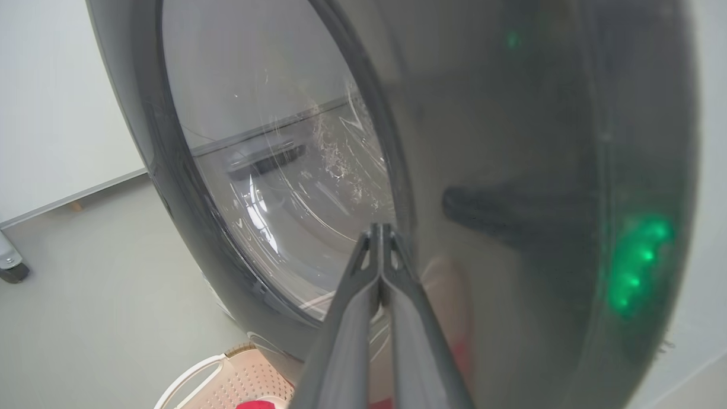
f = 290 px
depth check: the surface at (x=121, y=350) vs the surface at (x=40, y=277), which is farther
The surface at (x=40, y=277).
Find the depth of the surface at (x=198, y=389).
15.1 inches.
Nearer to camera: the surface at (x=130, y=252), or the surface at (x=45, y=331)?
The surface at (x=45, y=331).
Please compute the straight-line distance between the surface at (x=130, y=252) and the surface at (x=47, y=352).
10.5 inches.
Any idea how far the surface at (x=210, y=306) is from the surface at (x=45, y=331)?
11.9 inches.
